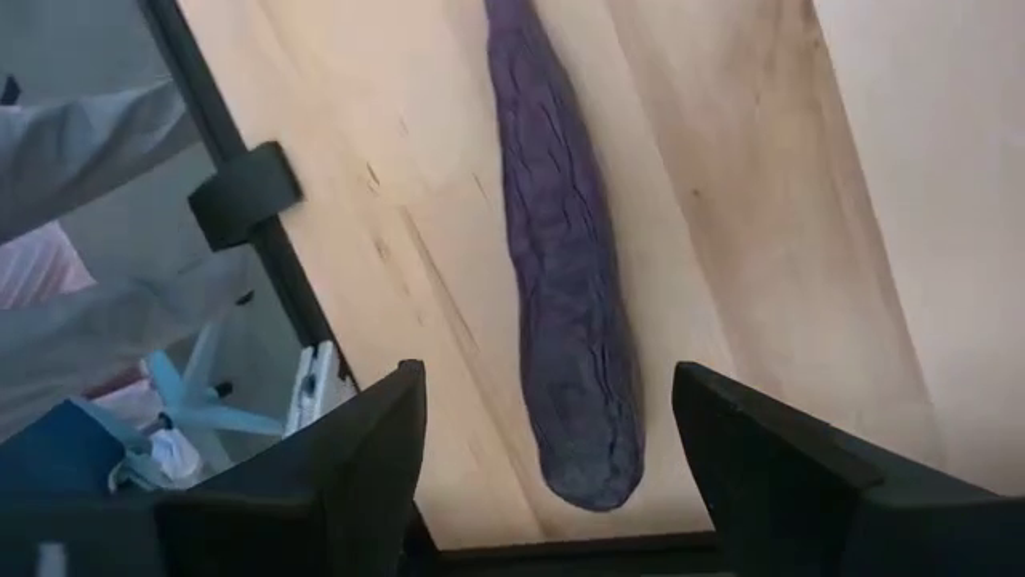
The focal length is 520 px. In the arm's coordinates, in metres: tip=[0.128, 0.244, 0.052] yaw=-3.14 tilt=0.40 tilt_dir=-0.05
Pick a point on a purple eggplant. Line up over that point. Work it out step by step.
Purple eggplant: pixel (570, 305)
Where the gripper would land: (613, 301)
Error right in the picture ≈ -0.012 m
Error up in the picture ≈ -0.001 m
Picture right, in the arm's axes = (cos(yaw), sin(yaw)) = (cos(-3.14), sin(-3.14)) = (-1.000, -0.002)
Picture up, in the arm's axes = (-sin(yaw), cos(yaw)) = (0.002, -1.000)
Move = error right * picture right + error up * picture up = -0.012 * (-1.000, -0.002) + (-0.001) * (0.002, -1.000) = (0.012, 0.001) m
Goal = tip + move = (0.128, 0.244) + (0.012, 0.001) = (0.140, 0.245) m
Distance to move = sqrt(0.012^2 + 0.001^2) = 0.012 m
Lined up before the move (within 0.02 m)? 0.012 < 0.02, so yes
